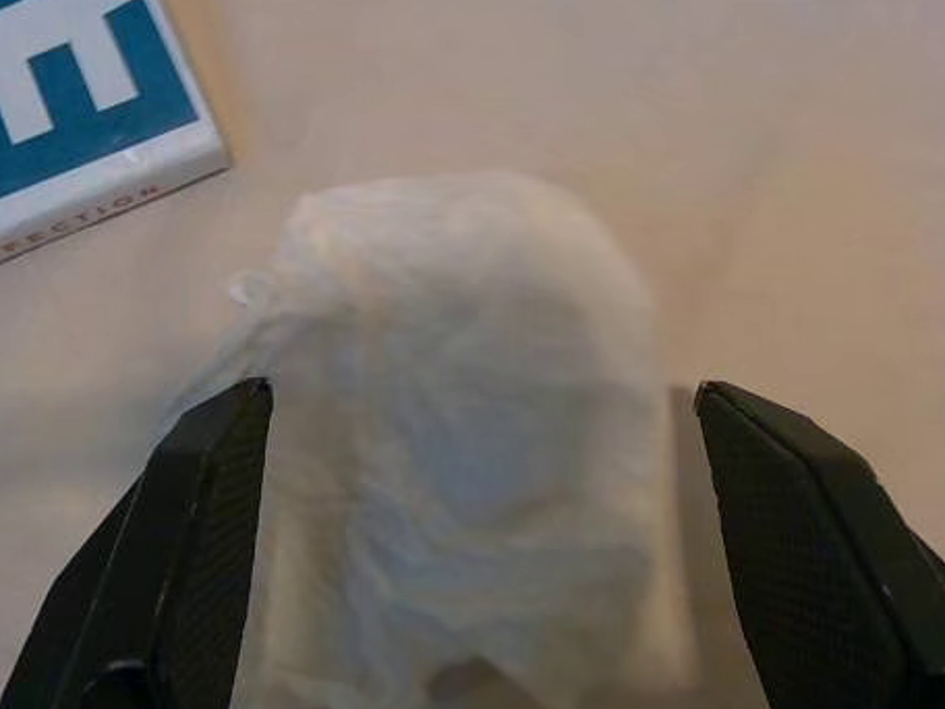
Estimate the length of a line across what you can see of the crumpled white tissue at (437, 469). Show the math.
Real span ≈ 6.2 cm
Endpoints: (404, 178), (460, 662)
Span in pixels = √((460 − 404)² + (662 − 178)²) = 487 px
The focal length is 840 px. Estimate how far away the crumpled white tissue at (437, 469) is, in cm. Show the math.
Distance = focal length × real span ÷ span in pixels = 840 × 6.2 ÷ 487 = 10.7 cm
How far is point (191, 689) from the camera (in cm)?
7.1
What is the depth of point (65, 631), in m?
0.07
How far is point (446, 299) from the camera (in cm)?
9.8
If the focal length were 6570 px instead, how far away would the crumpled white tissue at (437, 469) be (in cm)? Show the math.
Distance = focal length × real span ÷ span in pixels = 6570 × 6.2 ÷ 487 = 83.6 cm
